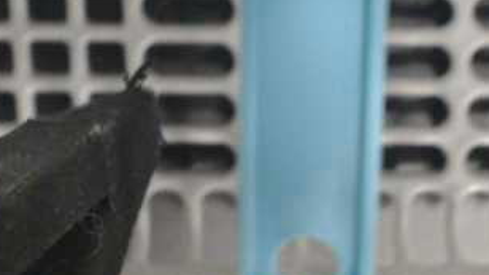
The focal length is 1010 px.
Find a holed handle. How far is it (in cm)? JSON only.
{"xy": [311, 100], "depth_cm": 17.7}
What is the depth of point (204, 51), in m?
0.263
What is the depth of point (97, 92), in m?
0.260
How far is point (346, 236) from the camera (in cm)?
18.6
